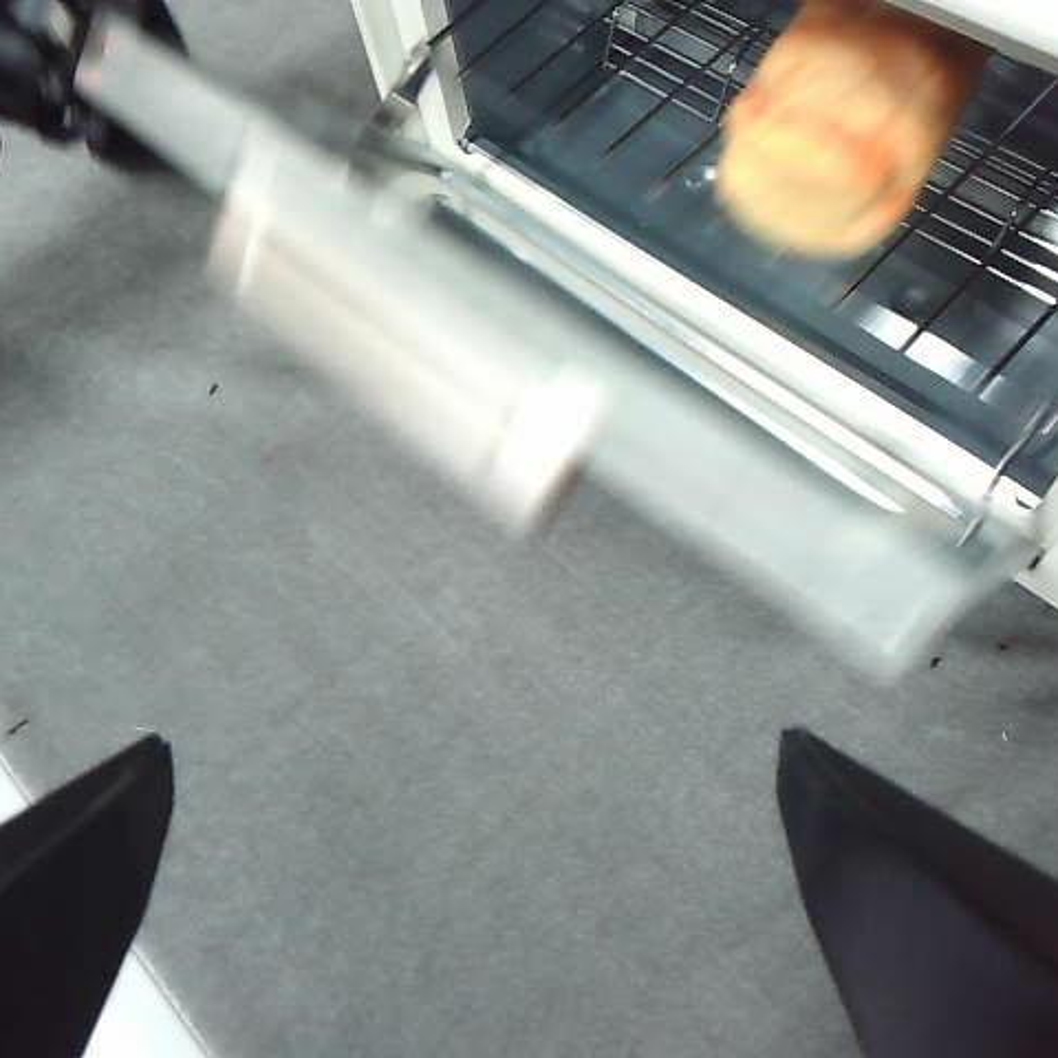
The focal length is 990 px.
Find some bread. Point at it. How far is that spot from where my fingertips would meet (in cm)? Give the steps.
Where the fingertips would meet: at (479, 764), depth ≈ 12.3 cm
Bread: at (843, 120), depth ≈ 27.1 cm
Forward = object depth − fingertip depth = 27.1 − 12.3 = 14.8 cm
Right of the fingertips ≈ 10.0 cm
Down from the fingertips ≈ -14.0 cm
Straight-line distance = √(forward² + right² + down²) = √(14.8² + 10.0² + (-14.0)²) = 22.7 cm
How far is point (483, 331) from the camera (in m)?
0.28
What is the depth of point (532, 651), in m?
0.36
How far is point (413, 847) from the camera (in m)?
0.34
